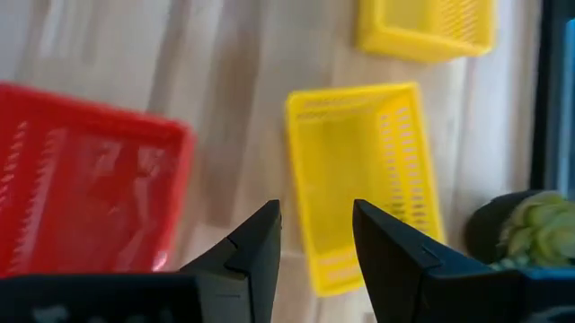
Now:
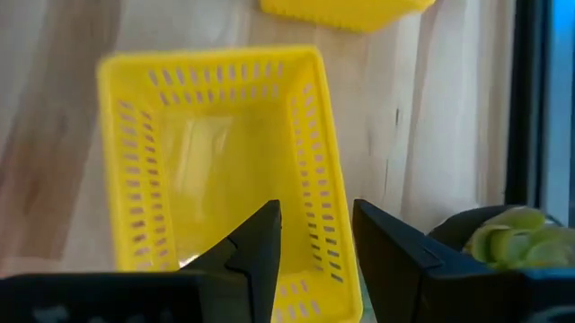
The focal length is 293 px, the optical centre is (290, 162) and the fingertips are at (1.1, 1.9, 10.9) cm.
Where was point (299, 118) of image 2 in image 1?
[390, 129]
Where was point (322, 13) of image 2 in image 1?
[404, 52]
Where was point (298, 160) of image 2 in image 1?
[386, 158]
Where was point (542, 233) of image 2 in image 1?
[564, 208]
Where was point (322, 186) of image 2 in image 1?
[413, 177]
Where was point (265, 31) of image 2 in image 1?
[358, 62]
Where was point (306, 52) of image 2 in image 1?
[407, 87]
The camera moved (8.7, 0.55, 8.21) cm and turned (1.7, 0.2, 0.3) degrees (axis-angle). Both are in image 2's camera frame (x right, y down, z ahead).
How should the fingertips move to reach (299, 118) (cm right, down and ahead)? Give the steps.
Same point in image 1: (390, 129)
Lens distortion: small
Corrected for the turn = (390, 129) rotated by (-1.7, -0.2, -0.3) degrees = (388, 137)
Disparity in x = 388 - 299 = 89 px
Pixels from centre = 388 - 290 = 98 px
Depth = (focal length * move right - pixels from centre * move ahead) / disparity = (293 * 8.7 - 98 * 8.21) / 89 = (2549.1 - 804.58) / 89 = 1744.52 / 89 = 19.6 cm
Right of the camera = (x - centre x) * depth / focal length = (299 - 290) * 19.6 / 293 = 0.6 cm
Down from the camera = (y - centre y) * depth / focal length = (118 - 162) * 19.6 / 293 = -2.9 cm
From the fingertips = (right, down, depth) - fingertips = (0.6, -2.9, 19.6) - (1.1, 1.9, 10.9) = (-0.5, -4.8, 8.7) cm
Would closing now pinch that exact spot? no
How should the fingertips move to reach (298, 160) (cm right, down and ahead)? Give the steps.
Same point in image 1: (386, 158)
Lens distortion: small
Corrected for the turn = (386, 158) rotated by (-1.7, -0.2, -0.3) degrees = (385, 166)
Disparity in x = 385 - 298 = 87 px
Pixels from centre = 385 - 290 = 95 px
Depth = (focal length * move right - pixels from centre * move ahead) / disparity = (293 * 8.7 - 95 * 8.21) / 87 = (2549.1 - 779.95) / 87 = 1769.15 / 87 = 20.3 cm
Right of the camera = (x - centre x) * depth / focal length = (298 - 290) * 20.3 / 293 = 0.6 cm
Down from the camera = (y - centre y) * depth / focal length = (160 - 162) * 20.3 / 293 = -0.1 cm
From the fingertips = (right, down, depth) - fingertips = (0.6, -0.1, 20.3) - (1.1, 1.9, 10.9) = (-0.5, -2.0, 9.4) cm
Would closing now pinch that exact spot? no
